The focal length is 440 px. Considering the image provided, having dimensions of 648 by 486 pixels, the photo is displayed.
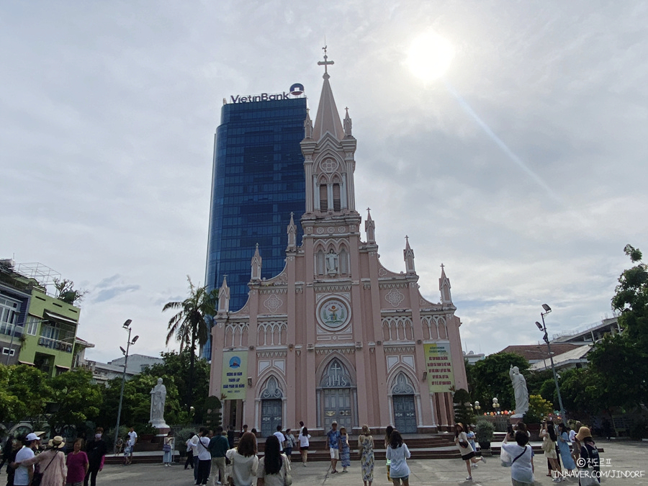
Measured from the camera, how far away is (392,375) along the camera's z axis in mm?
28344

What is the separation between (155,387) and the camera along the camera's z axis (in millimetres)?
26156

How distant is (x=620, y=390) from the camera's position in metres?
27.1

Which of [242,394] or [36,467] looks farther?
[242,394]

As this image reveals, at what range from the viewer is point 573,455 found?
12.5 metres

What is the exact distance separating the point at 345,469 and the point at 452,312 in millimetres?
16002

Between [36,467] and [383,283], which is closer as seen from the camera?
[36,467]

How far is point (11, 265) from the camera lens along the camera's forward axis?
1341 inches

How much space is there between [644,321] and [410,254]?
14542 millimetres

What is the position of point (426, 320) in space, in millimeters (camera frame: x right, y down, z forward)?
(6849, 5143, 29656)

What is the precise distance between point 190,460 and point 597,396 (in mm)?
26693

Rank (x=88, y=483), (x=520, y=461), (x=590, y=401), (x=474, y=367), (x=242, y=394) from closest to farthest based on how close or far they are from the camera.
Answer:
(x=520, y=461), (x=88, y=483), (x=242, y=394), (x=590, y=401), (x=474, y=367)

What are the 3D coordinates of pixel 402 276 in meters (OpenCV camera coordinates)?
(5.43, 2.35, 30.88)

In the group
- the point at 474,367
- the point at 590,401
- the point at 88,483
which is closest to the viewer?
the point at 88,483

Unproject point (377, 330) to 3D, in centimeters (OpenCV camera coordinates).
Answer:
(353, 573, 2920)

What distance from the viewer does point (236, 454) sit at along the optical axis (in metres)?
7.05

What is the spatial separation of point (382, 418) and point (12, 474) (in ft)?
71.1

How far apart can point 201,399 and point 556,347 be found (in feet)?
153

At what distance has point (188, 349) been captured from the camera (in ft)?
127

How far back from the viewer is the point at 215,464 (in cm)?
1162

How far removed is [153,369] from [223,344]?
52.2ft

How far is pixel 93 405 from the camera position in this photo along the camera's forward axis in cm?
2606

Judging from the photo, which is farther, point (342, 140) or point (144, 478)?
point (342, 140)
